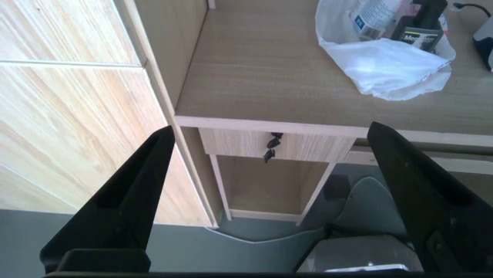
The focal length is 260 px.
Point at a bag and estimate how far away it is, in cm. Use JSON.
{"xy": [396, 72], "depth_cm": 40.0}
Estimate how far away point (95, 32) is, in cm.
27.6
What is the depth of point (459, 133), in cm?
40.3
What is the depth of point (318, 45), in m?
0.518
